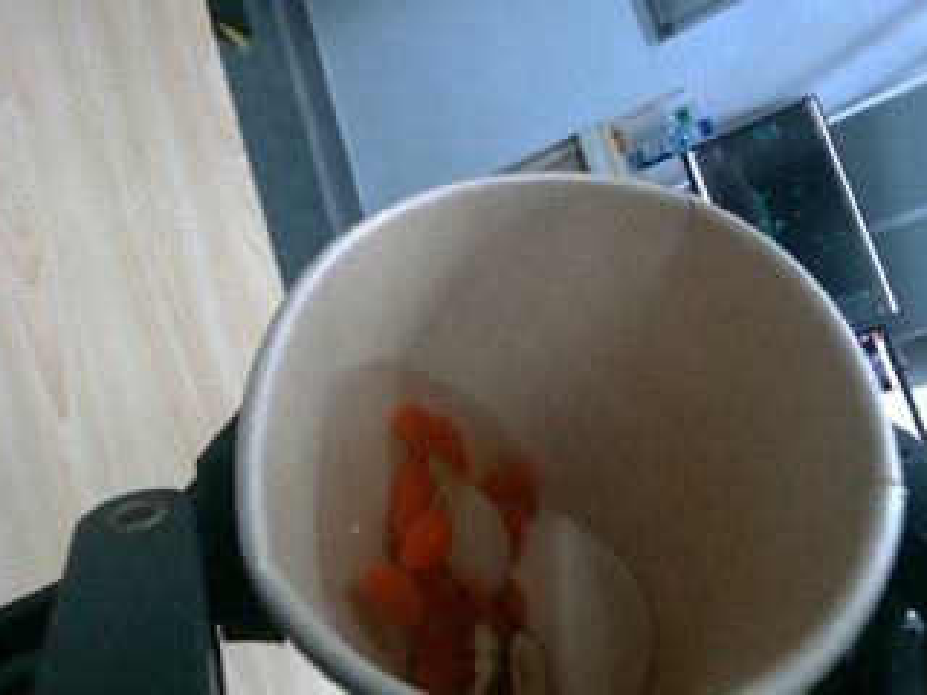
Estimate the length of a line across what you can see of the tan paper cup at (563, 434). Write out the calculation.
True span ≈ 7.2 cm
Edges: (241, 434), (890, 434)
Apparent span = 890 - 241 = 649 px
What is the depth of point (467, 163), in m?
1.542
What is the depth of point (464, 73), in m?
1.529
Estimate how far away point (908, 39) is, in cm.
141.4
